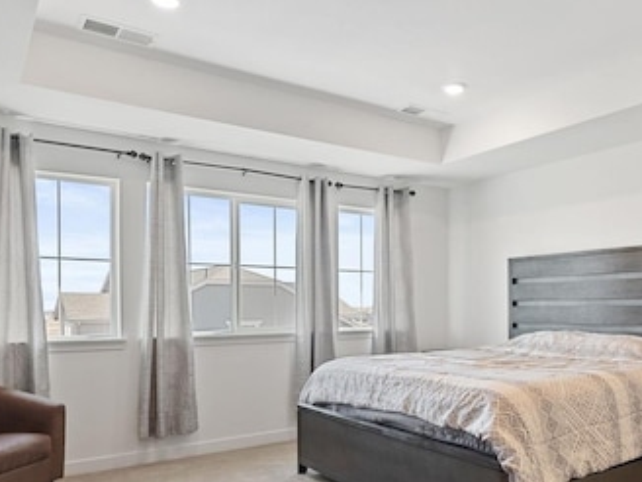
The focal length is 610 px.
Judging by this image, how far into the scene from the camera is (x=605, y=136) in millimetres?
4415

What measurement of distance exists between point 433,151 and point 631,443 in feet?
10.3

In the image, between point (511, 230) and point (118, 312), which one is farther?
point (511, 230)

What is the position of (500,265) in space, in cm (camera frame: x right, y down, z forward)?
(178, 24, 581)

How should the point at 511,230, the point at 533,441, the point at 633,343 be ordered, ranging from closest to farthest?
the point at 533,441 < the point at 633,343 < the point at 511,230

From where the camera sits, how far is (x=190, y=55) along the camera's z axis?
13.6 ft

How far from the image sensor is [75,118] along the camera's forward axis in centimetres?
442

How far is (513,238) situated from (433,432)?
10.5ft

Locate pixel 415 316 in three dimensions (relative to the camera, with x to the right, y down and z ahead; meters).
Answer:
(0.98, 0.77, 6.07)

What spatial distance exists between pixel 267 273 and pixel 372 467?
96.0 inches

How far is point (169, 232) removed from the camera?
4808 millimetres

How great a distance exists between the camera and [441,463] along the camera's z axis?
9.22 feet

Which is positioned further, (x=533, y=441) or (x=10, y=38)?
(x=10, y=38)

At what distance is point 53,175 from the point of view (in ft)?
15.3

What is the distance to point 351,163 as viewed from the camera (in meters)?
5.43

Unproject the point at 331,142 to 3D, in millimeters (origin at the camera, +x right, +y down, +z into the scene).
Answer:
(109, -745, 4797)

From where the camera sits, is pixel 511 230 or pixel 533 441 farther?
pixel 511 230

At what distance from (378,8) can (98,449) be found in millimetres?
3519

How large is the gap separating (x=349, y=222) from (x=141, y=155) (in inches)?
78.1

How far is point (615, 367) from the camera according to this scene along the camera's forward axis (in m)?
3.34

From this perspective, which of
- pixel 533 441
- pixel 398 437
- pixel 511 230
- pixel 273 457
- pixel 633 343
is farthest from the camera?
pixel 511 230

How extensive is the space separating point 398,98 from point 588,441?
9.59ft

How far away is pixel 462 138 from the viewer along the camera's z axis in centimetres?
521
